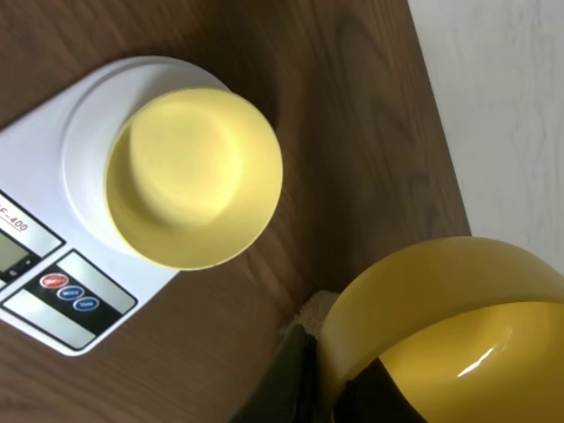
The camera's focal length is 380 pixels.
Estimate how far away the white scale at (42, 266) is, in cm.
25.8
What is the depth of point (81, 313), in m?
0.277
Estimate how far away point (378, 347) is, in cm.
6.6
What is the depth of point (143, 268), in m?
0.295
